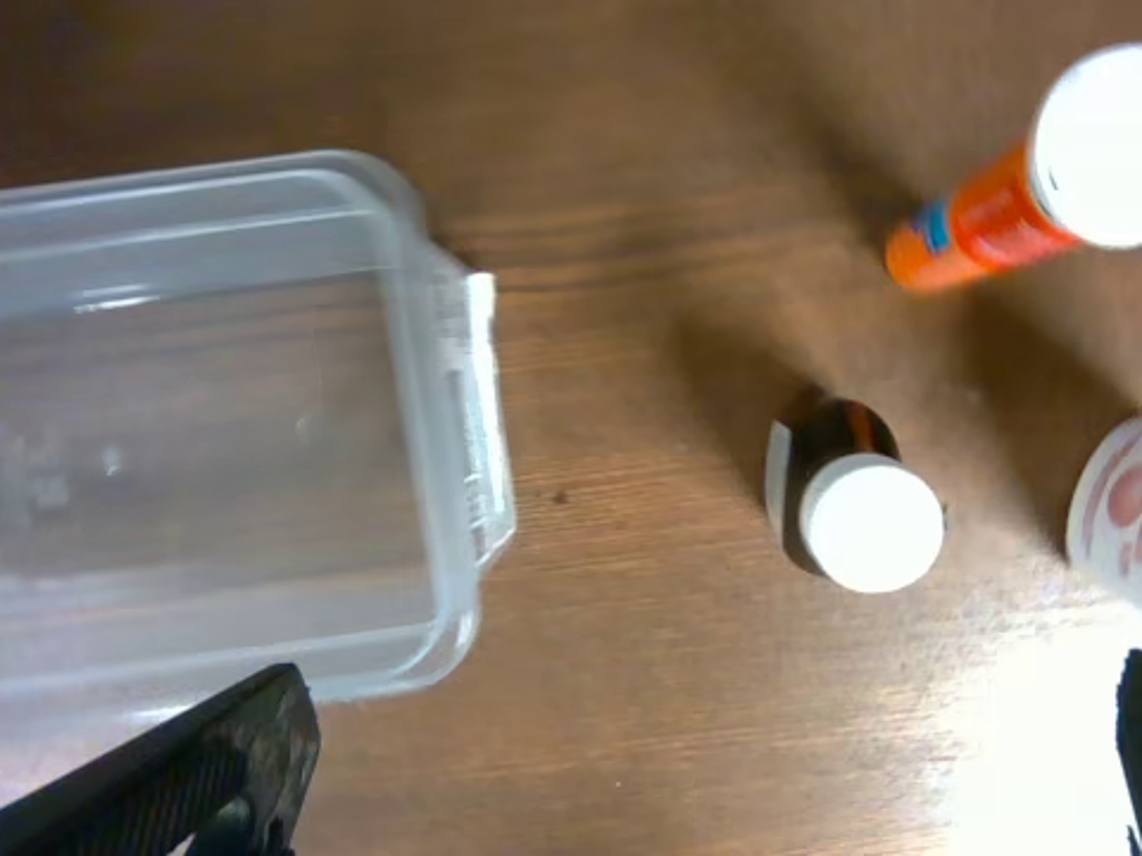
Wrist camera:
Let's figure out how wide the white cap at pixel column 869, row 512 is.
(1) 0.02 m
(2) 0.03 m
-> 2
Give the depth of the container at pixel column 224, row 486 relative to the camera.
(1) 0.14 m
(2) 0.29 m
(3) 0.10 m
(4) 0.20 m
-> 2
